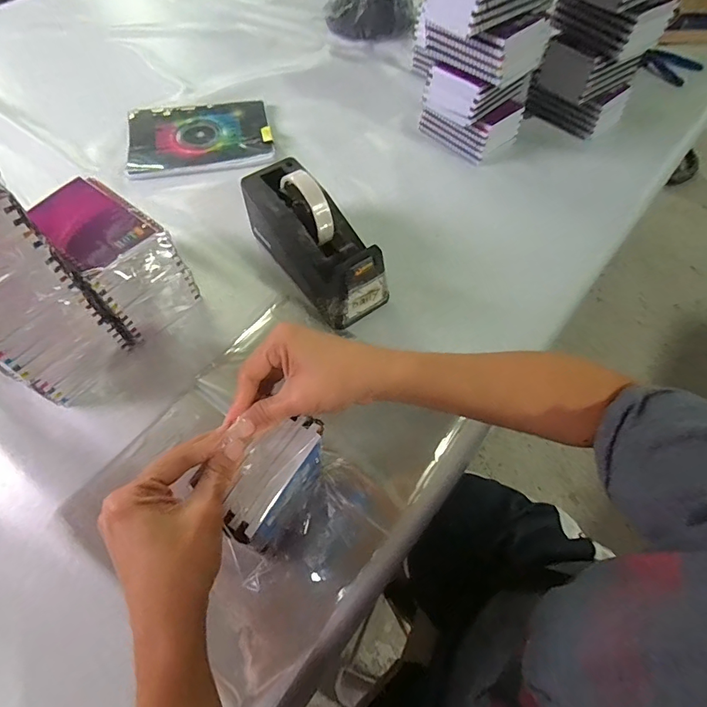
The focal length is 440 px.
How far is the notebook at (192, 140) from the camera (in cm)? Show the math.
Edge pixels: (128, 146), (272, 134)
True size: about 23.1 cm
Size in pixels = sqrt((272 - 128)^2 + (146 - 134)^2) = 144 px
Depth = focal length * true size / size in pixels = 440 * 23.1 / 144 = 70.6 cm
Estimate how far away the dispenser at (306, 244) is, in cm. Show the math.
Edge pixels: (257, 170), (374, 311)
True size: about 21.8 cm
Size in pixels = sqrt((374 - 257)^2 + (311 - 170)^2) = 183 px
Depth = focal length * true size / size in pixels = 440 * 21.8 / 183 = 52.4 cm
